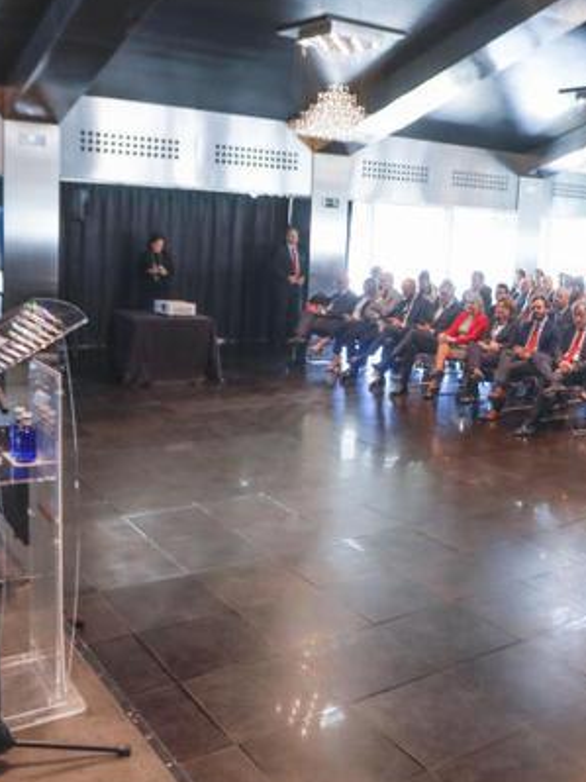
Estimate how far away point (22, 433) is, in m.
2.705
